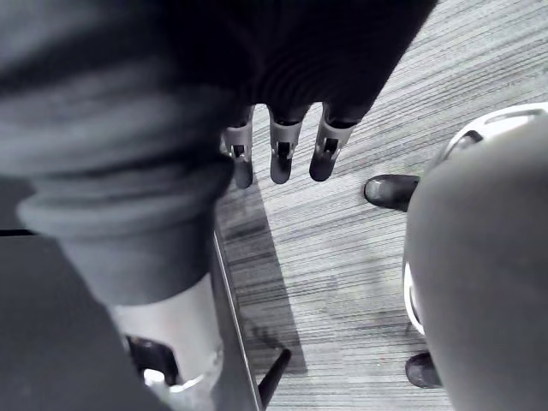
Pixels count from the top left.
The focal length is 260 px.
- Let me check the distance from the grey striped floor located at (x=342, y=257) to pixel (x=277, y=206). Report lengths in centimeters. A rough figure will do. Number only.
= 19
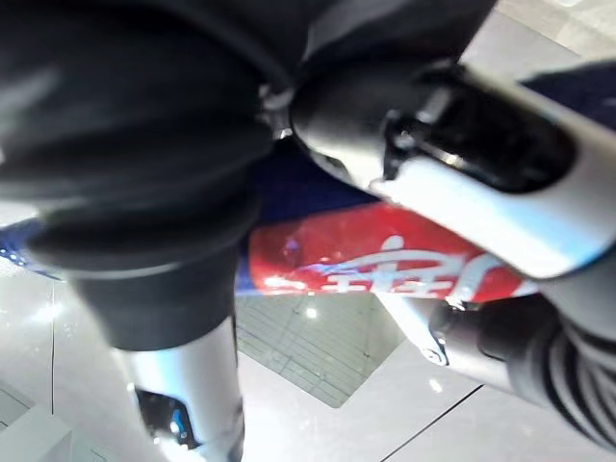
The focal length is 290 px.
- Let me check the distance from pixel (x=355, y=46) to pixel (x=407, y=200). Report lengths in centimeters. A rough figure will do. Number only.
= 4
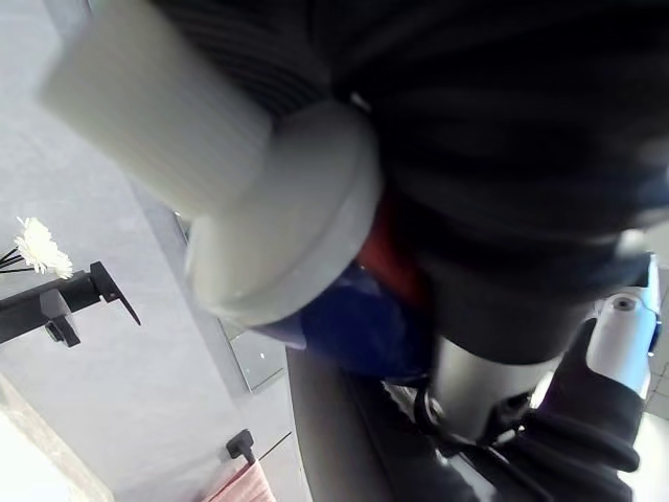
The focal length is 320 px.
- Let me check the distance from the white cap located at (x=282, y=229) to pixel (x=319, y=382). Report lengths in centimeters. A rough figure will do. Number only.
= 5
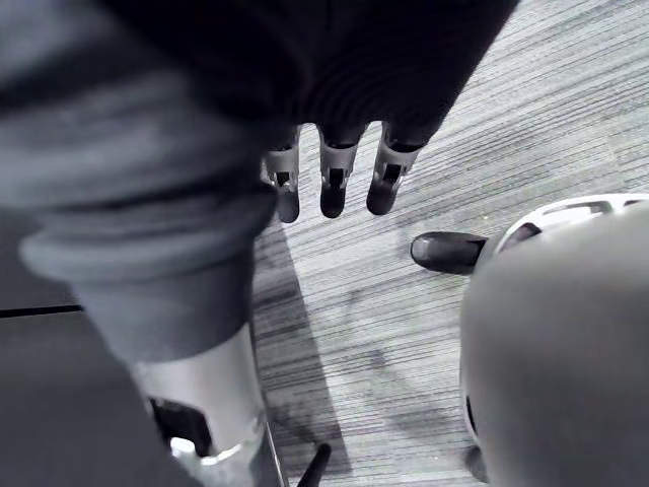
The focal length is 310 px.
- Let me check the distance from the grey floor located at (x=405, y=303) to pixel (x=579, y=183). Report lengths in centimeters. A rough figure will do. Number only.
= 33
